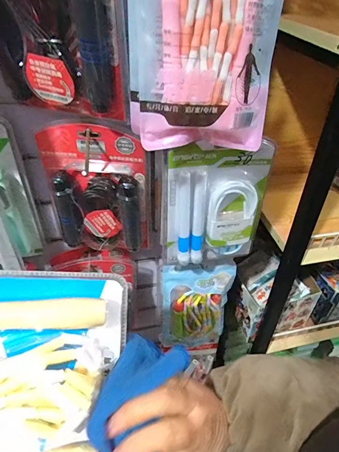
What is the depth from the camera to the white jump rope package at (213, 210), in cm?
53.1
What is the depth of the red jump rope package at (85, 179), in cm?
52.2
